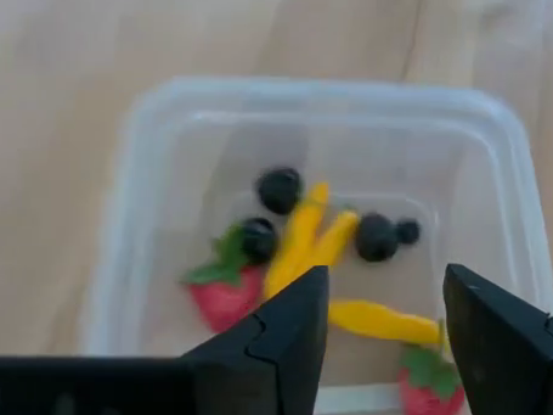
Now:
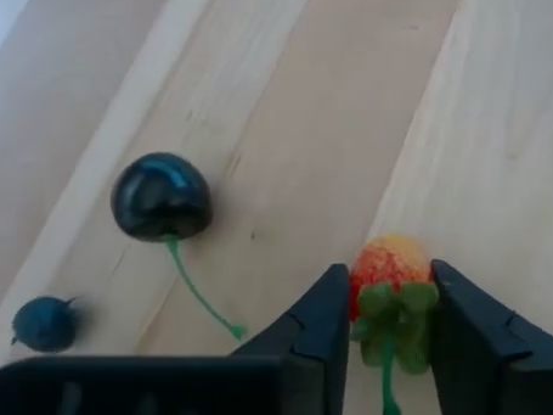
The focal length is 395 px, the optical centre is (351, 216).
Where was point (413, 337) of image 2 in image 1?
moved
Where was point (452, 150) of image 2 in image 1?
out of view
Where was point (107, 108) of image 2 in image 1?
out of view
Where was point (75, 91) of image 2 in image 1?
out of view
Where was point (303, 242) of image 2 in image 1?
out of view
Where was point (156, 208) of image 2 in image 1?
moved
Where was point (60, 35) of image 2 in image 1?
out of view
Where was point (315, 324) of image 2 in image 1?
on the gripper
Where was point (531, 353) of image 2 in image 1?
on the gripper
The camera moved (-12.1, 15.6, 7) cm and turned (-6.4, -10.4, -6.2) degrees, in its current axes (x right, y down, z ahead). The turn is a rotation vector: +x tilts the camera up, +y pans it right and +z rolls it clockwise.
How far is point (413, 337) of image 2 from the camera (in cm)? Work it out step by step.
Match in image 1: it moved, so can't triangulate
Depth by eye ≈ 9.0 cm
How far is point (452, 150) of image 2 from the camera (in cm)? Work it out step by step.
Match in image 1: out of view, so can't triangulate
Depth by eye ≈ 11.1 cm
